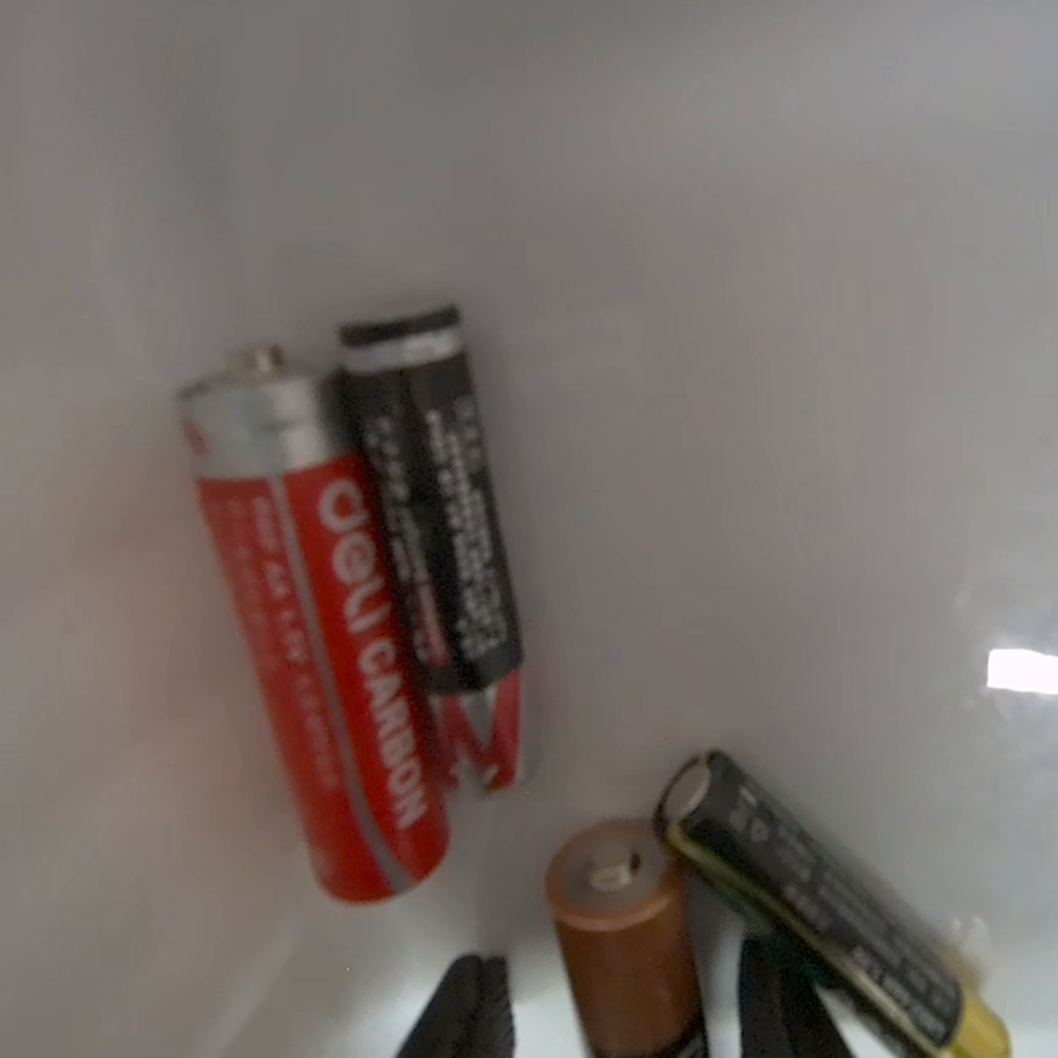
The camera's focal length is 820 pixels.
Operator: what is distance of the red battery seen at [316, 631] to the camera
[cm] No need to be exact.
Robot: Approx. 7 centimeters
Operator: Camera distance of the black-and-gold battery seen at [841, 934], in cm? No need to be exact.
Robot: Approx. 8 centimeters
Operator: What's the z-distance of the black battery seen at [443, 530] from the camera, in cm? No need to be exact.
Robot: Approx. 7 centimeters
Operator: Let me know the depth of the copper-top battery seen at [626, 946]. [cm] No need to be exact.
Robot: Approx. 8 centimeters
